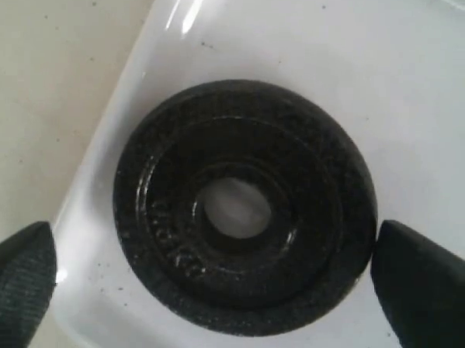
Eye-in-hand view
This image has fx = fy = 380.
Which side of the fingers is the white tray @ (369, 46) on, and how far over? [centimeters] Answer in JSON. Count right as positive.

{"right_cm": 4.9}

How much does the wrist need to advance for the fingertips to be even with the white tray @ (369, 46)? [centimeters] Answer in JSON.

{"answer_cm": 2.2}

